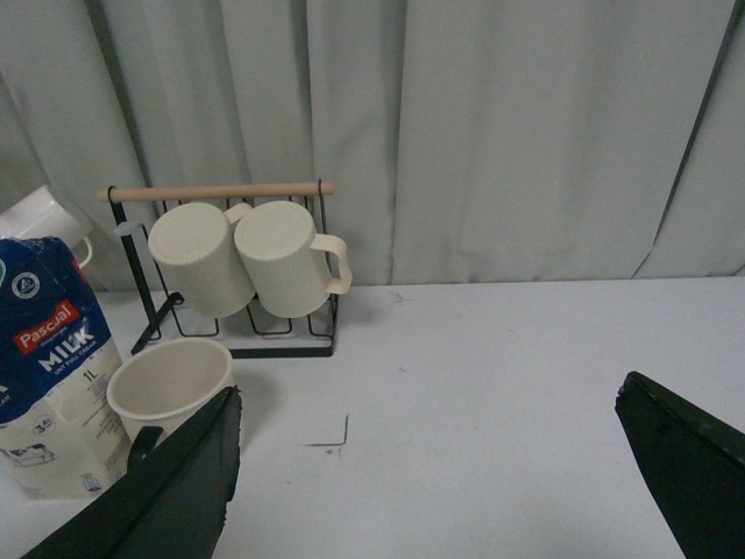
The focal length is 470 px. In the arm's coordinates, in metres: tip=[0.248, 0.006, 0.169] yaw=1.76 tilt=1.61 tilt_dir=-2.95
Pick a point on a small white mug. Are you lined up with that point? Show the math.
Small white mug: at (158, 389)
Going straight down, the gripper lands: below the picture
Offset right in the picture ≈ -0.204 m
Offset up in the picture ≈ 0.239 m
Picture right, in the arm's axes = (cos(yaw), sin(yaw)) = (cos(1.76), sin(1.76)) = (-0.188, 0.982)
Picture up, in the arm's axes = (-sin(yaw), cos(yaw)) = (-0.982, -0.188)
Move = offset right * picture right + offset up * picture up = -0.204 * (-0.188, 0.982) + 0.239 * (-0.982, -0.188) = (-0.196, -0.245) m
Target = tip + move = (0.248, 0.006) + (-0.196, -0.245) = (0.052, -0.239) m
Length of the move = sqrt((-0.196)^2 + (-0.245)^2) = 0.314 m
Lined up (within 0.02 m)? 0.314 >= 0.02, so no
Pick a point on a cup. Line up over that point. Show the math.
Cup: at (283, 250)
Going straight down, the gripper lands: below the picture
Offset right in the picture ≈ -0.093 m
Offset up in the picture ≈ 0.304 m
Picture right, in the arm's axes = (cos(yaw), sin(yaw)) = (cos(1.76), sin(1.76)) = (-0.188, 0.982)
Picture up, in the arm's axes = (-sin(yaw), cos(yaw)) = (-0.982, -0.188)
Move = offset right * picture right + offset up * picture up = -0.093 * (-0.188, 0.982) + 0.304 * (-0.982, -0.188) = (-0.281, -0.148) m
Target = tip + move = (0.248, 0.006) + (-0.281, -0.148) = (-0.033, -0.142) m
Length of the move = sqrt((-0.281)^2 + (-0.148)^2) = 0.318 m
Lined up before moving (within 0.02 m)? 0.318 >= 0.02, so no
